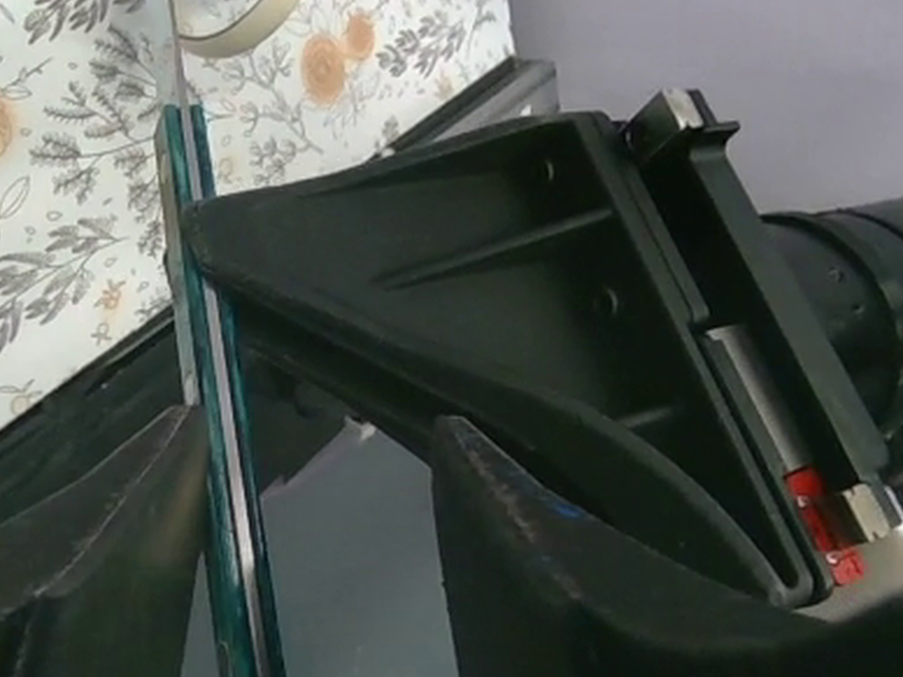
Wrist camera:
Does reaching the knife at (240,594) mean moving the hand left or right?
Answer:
Left.
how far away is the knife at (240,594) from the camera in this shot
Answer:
Roughly 14.2 centimeters.
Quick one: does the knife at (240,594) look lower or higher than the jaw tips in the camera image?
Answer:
Lower.
